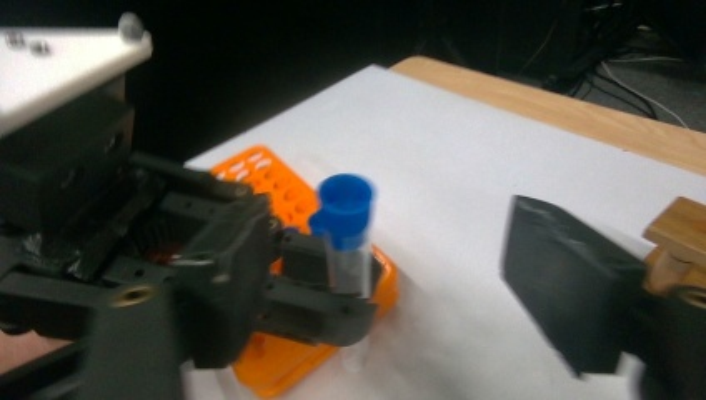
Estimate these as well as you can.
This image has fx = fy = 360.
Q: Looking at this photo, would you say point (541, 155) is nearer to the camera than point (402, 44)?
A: Yes.
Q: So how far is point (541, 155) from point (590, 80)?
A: Roughly 61.2in.
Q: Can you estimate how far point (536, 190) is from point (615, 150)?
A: Roughly 3.9in.
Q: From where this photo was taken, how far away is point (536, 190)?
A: Roughly 13.6in.
